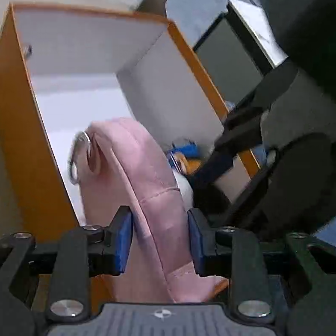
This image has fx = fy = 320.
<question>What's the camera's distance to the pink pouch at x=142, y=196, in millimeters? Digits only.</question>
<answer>141</answer>
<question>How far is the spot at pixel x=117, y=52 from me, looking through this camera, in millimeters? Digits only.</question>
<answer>383</answer>
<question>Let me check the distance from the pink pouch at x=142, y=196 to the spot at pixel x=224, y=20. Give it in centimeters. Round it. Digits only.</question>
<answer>98</answer>
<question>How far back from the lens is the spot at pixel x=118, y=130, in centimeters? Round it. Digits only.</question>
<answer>15</answer>
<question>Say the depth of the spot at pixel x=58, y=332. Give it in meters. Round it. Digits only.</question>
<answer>0.06</answer>
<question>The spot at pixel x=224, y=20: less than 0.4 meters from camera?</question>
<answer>No.</answer>
